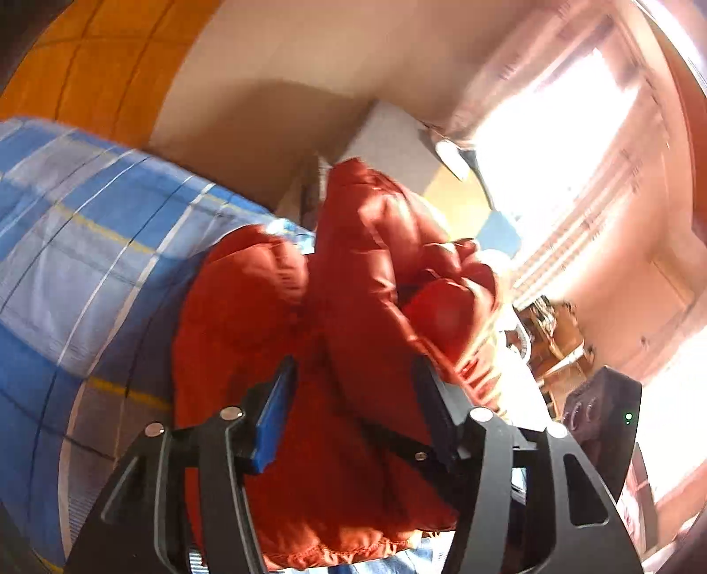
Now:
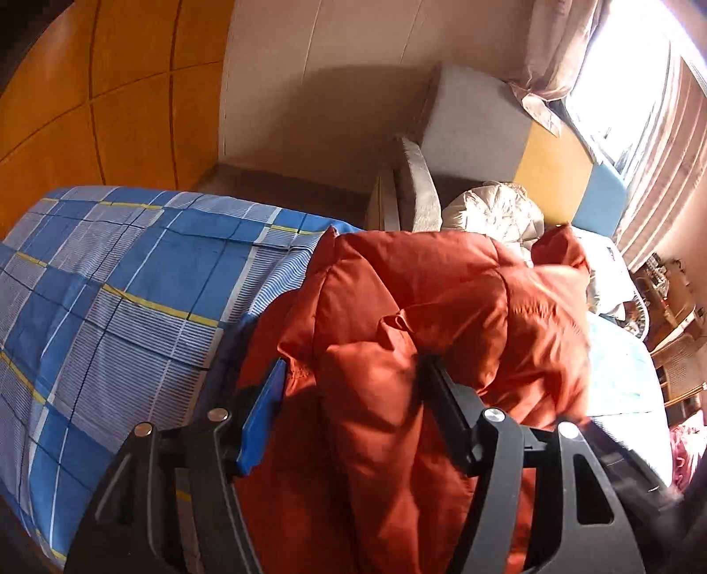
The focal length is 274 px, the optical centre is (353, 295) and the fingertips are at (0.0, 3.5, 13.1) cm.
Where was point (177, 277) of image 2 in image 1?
[123, 213]
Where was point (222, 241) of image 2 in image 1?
[164, 195]
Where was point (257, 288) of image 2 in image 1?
[189, 235]
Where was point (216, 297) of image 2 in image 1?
[155, 233]
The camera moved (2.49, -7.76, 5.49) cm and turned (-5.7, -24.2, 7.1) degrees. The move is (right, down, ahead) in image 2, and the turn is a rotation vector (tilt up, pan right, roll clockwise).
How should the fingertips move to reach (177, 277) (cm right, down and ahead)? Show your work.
Match in image 1: (123, 213)
Lens distortion: too large to triangulate
Estimated depth: about 25.8 cm
Right of the camera: about -19.5 cm
Down from the camera: about -2.0 cm
From the fingertips = (right, down, depth) - fingertips = (-19.5, -2.0, 25.8) - (0.0, 3.5, 13.1) = (-19.5, -5.5, 12.7) cm
Between the fingers? no
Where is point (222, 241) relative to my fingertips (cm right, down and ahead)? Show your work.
Match in image 1: (164, 195)
Lens distortion: too large to triangulate
Estimated depth: about 30.3 cm
Right of the camera: about -16.0 cm
Down from the camera: about -6.7 cm
From the fingertips = (right, down, depth) - fingertips = (-16.0, -6.7, 30.3) - (0.0, 3.5, 13.1) = (-16.0, -10.2, 17.2) cm
Between the fingers? no
